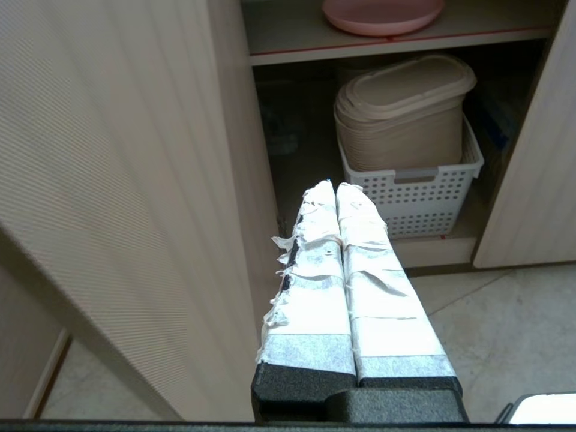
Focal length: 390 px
* **real distance the spot at pixel [29, 347] to the spot at pixel [150, 363] (inches):** 26.2
* **more remote of the spot at pixel [532, 284] and the spot at pixel [150, 363]:** spot at pixel [532, 284]
* **camera depth of the spot at pixel [29, 347] (inches):** 28.7
* **measured distance the spot at pixel [305, 119] to the spot at pixel [283, 168] (inches):** 8.3
* **greater camera distance (the spot at pixel [565, 174], the spot at pixel [305, 119]):** spot at pixel [305, 119]
* **distance from camera to the spot at pixel [436, 290] (inches):** 33.0
